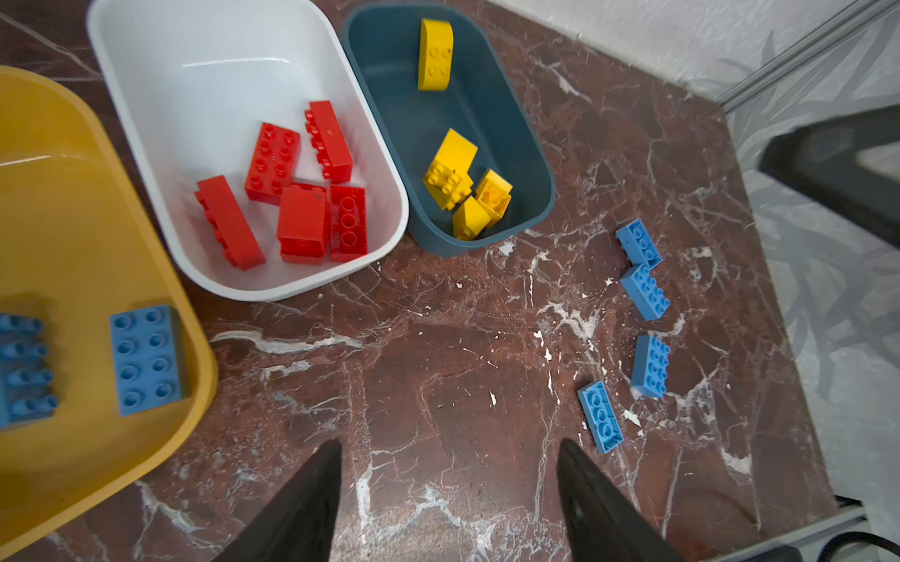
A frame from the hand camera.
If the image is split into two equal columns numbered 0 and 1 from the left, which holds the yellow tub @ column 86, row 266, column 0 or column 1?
column 0

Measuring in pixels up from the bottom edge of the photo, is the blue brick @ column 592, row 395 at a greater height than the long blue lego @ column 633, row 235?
no

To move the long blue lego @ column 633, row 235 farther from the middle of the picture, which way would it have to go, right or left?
right

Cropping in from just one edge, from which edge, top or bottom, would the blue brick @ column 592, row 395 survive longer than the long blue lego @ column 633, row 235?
top

